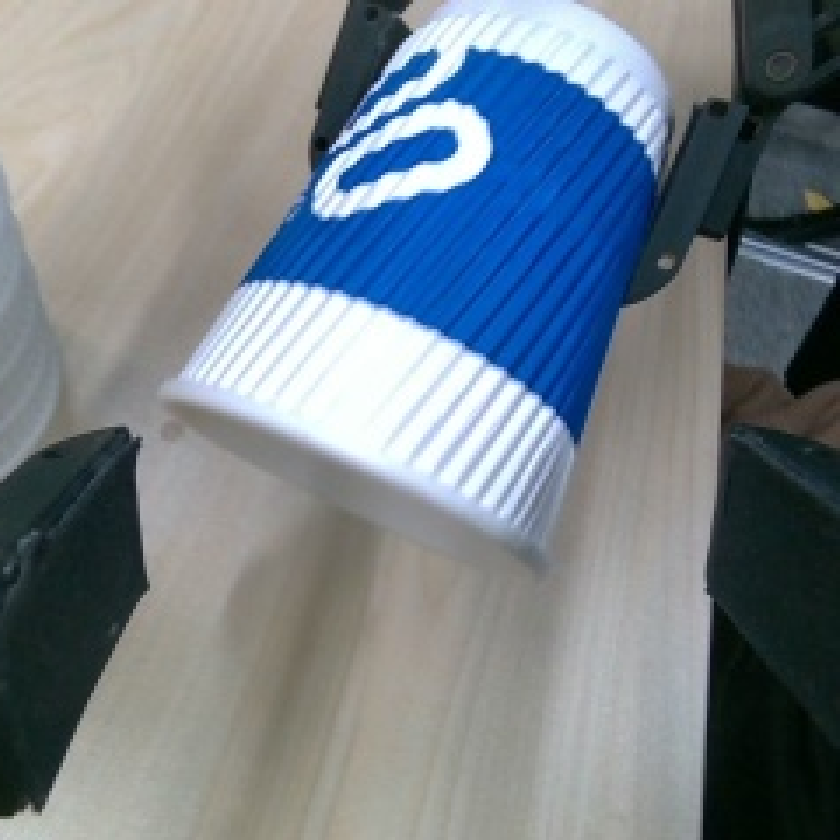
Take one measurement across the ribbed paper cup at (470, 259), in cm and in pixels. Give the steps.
Actual size ≈ 5.7 cm
Endpoints: (312, 180), (609, 329)
Size in pixels = sqrt((609 - 312)^2 + (329 - 180)^2) = 332 px
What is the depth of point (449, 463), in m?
0.11
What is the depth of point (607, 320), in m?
0.13
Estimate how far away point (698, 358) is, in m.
0.25
